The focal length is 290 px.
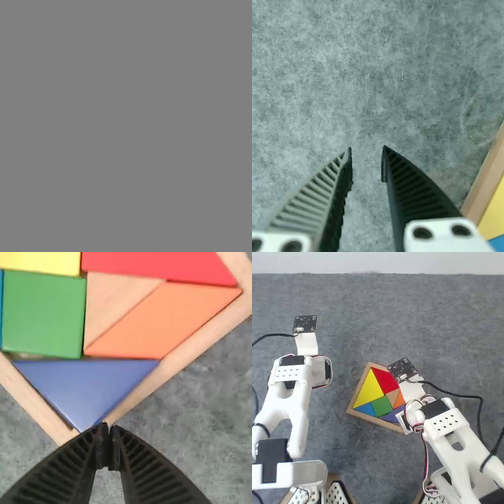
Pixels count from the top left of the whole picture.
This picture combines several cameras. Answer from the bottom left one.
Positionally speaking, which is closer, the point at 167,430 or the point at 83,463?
the point at 83,463

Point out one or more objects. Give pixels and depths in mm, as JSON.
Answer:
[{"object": "square wooden tray", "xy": [209, 331], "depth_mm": 132}, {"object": "yellow triangle", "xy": [3, 253], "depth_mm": 123}, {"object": "purple triangle", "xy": [85, 382], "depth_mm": 134}]

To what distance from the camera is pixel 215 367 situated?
0.14 metres

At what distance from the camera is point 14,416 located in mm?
145

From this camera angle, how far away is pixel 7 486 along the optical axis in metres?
0.15

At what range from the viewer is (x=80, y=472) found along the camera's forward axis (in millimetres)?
95

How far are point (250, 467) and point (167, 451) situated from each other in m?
0.04

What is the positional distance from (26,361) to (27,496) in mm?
69

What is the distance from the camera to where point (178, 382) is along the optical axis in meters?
0.14

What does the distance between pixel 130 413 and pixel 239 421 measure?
0.184 feet

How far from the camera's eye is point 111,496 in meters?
0.15

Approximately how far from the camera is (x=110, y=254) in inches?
4.98

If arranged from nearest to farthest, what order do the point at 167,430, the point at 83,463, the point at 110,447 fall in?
the point at 83,463 < the point at 110,447 < the point at 167,430

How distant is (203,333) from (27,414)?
95 millimetres

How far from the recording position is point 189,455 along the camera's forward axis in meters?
0.15

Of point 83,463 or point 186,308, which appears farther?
point 186,308

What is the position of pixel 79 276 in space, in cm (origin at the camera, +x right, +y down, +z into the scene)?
(-2.1, -4.5, 12.7)

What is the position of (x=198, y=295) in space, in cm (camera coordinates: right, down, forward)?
(3.2, -3.7, 12.9)
